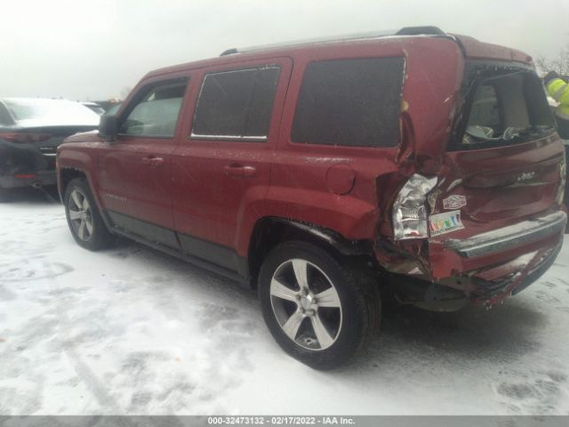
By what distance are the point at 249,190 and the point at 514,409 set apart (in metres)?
1.81

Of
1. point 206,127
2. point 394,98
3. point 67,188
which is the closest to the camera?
point 394,98

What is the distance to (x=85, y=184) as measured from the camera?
437cm

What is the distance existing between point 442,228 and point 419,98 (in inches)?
24.5

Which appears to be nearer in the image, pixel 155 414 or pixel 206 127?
pixel 155 414

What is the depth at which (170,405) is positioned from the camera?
2203mm

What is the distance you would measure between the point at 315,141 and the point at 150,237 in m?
1.98

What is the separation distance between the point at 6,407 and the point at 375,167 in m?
2.17

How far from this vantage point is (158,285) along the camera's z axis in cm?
364

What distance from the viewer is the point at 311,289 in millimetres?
2475

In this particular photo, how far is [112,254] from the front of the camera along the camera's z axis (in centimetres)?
443

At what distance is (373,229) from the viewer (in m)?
2.08

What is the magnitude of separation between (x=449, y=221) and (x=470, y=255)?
0.61 ft

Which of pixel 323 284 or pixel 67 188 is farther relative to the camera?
pixel 67 188

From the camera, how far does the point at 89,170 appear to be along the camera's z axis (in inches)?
164

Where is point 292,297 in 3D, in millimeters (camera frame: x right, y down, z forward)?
(49, 486, 2531)

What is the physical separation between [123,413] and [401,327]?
1.80m

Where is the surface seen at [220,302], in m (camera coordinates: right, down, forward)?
(-0.49, 0.68, 3.32)

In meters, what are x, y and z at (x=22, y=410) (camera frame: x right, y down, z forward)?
(-1.29, 0.97, 2.16)

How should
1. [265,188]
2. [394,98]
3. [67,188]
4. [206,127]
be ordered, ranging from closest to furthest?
[394,98] → [265,188] → [206,127] → [67,188]

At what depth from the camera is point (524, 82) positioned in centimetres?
272

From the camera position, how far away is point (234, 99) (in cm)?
290

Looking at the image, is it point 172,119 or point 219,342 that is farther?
point 172,119
